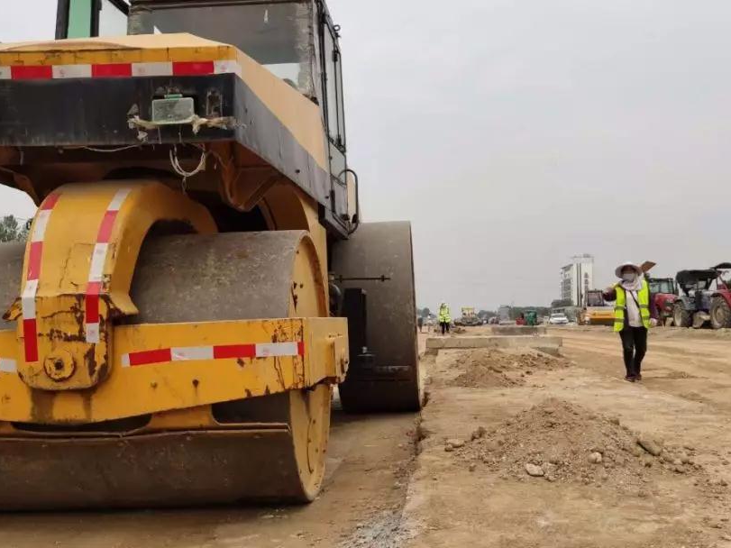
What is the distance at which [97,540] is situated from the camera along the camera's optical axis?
3107 mm

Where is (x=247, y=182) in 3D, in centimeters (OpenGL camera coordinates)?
(-52, 41, -342)

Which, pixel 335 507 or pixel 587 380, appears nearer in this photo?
pixel 335 507

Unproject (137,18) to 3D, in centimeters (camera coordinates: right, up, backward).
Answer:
(-145, 162, -493)

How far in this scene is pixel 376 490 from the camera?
12.6ft

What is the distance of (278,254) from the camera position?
3.18m

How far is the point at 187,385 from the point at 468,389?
523 cm

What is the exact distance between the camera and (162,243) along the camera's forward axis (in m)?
3.28

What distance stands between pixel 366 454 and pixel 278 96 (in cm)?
238

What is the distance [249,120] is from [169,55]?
0.37 m

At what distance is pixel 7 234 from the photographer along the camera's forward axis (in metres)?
46.6

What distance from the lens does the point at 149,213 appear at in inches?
124

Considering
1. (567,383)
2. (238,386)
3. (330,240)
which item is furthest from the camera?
(567,383)

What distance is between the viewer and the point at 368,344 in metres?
5.88

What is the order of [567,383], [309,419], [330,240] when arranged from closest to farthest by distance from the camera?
[309,419] → [330,240] → [567,383]

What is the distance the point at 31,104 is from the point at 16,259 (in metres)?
0.76

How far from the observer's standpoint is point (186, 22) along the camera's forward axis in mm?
4839

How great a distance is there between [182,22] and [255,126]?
2184mm

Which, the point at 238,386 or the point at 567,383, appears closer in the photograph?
the point at 238,386

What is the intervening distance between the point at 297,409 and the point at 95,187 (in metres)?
1.21

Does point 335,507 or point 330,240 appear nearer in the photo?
point 335,507

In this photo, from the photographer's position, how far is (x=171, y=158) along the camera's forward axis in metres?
3.03

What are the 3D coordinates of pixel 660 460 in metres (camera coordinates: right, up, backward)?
(1.47, -0.93, -3.76)
